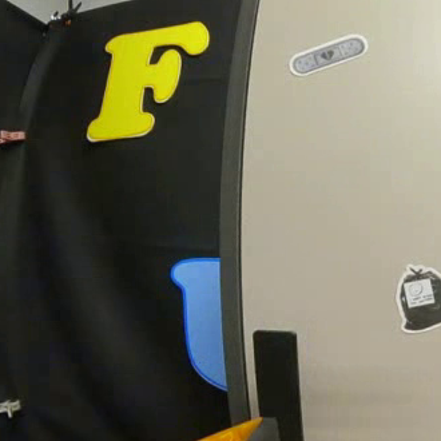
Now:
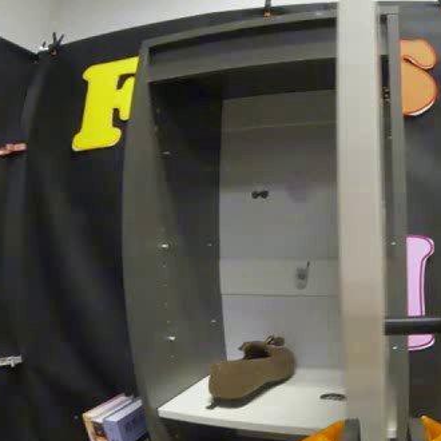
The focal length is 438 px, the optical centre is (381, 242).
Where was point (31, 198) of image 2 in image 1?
[30, 201]
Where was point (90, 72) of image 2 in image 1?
[114, 44]
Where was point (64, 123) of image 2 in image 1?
[78, 107]
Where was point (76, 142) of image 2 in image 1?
[93, 130]
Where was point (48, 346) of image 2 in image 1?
[53, 389]
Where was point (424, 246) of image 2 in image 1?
out of view
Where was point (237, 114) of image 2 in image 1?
hidden
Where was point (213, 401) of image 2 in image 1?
out of view
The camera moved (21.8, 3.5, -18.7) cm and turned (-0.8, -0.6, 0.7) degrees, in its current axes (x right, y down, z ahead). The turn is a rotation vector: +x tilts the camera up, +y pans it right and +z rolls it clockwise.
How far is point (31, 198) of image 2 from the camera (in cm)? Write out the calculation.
Same point in image 1: (30, 201)
Lens distortion: too large to triangulate
Depth: about 89.5 cm
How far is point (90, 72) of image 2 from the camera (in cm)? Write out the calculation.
Same point in image 1: (114, 44)
Lens distortion: too large to triangulate
Depth: about 92.7 cm
